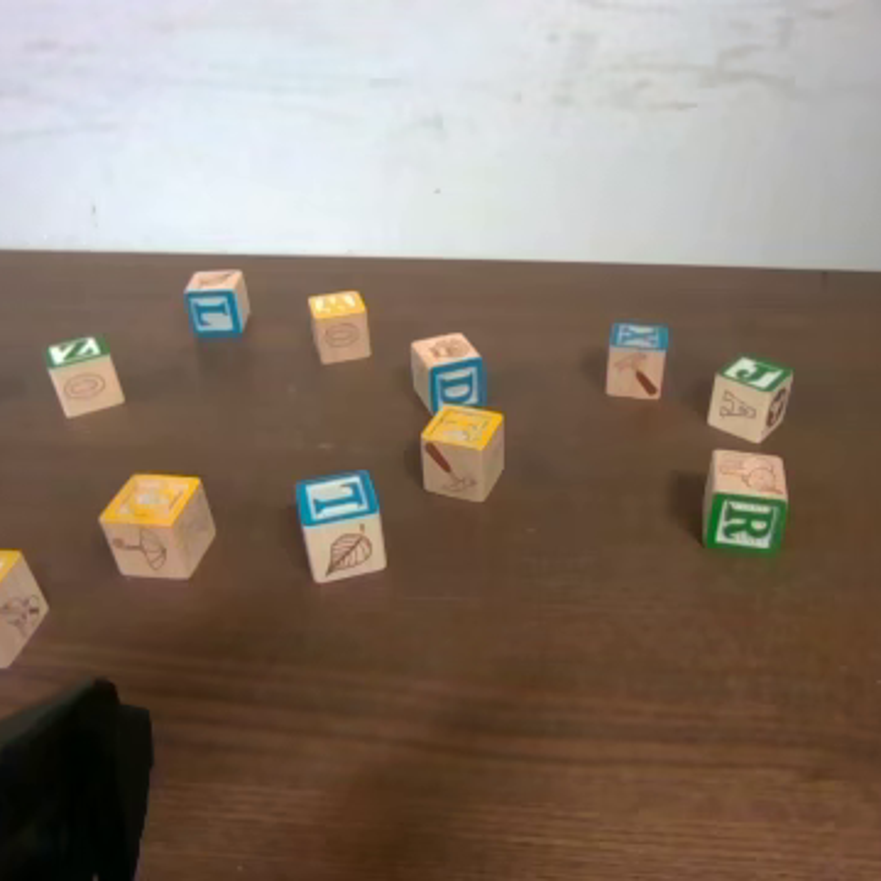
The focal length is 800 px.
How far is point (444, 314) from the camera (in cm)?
52.9
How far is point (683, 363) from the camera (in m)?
0.476
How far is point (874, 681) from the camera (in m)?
0.282
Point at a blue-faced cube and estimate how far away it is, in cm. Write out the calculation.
Location: (637, 341)
Opposite edges: (637, 324), (637, 397)
Apparent size = 397 - 324 = 73 px
Real size ≈ 4.0 cm
Distance from the camera = focal length * real size / apparent size = 800 * 4.0 / 73 = 43.8 cm
